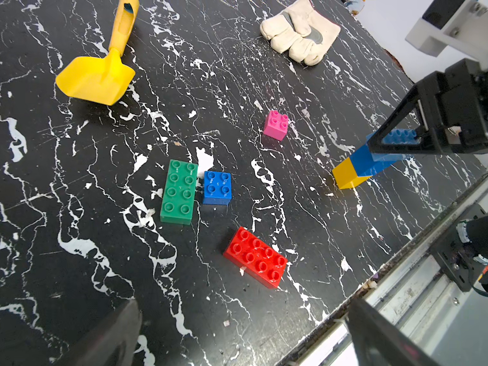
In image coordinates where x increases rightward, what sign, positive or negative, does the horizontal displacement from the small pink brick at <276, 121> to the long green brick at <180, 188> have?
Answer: negative
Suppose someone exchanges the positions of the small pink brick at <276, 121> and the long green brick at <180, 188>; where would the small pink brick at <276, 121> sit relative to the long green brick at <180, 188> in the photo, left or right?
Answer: left
